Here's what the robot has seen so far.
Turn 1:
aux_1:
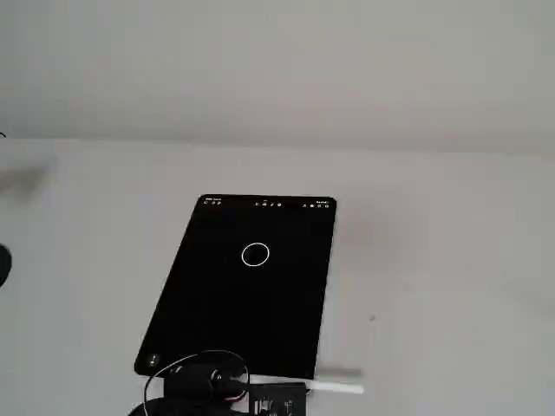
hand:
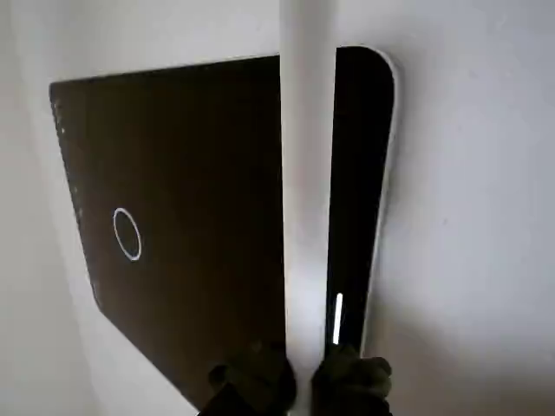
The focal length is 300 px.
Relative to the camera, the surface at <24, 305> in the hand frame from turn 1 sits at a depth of 14.0in.
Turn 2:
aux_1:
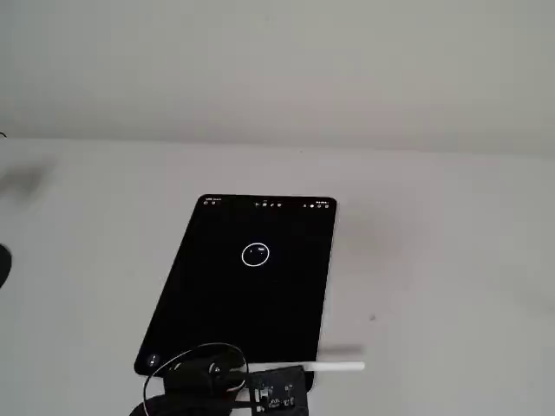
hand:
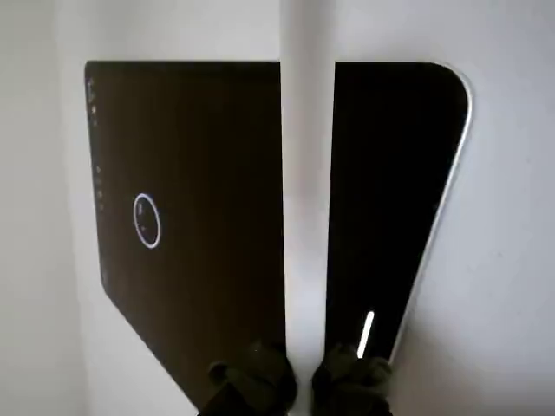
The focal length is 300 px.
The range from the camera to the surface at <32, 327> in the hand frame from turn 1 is 14.5in.
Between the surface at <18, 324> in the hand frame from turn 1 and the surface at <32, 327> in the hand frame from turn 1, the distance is 0.6in.
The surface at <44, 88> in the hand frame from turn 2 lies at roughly 11.9in from the camera.
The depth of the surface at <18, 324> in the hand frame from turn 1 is 14.1in.
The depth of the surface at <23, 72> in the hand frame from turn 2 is 11.5in.
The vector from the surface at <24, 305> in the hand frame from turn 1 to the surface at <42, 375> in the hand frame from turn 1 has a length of 4.1in.
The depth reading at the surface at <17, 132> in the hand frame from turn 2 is 12.1in.
